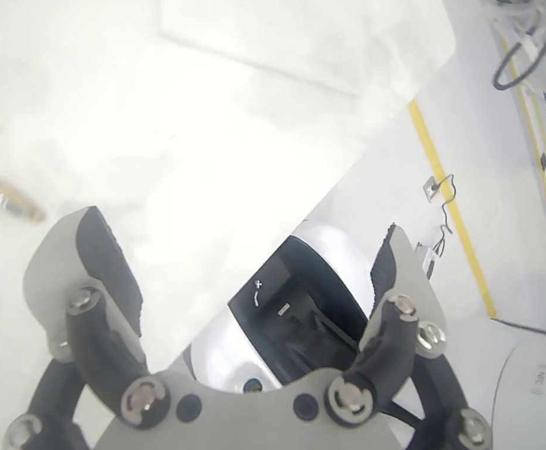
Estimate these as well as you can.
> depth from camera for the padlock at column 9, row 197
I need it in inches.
About 7.9 in.
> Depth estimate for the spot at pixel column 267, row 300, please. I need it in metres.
That's 0.808 m.
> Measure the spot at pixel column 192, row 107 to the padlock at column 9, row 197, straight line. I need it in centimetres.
That's roughly 17.8 cm.
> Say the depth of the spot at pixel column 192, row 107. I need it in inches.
The depth is 11.0 in.
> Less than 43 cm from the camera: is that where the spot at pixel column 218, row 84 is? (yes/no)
Yes.
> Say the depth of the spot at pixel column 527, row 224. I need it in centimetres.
I'd estimate 255.7 cm.
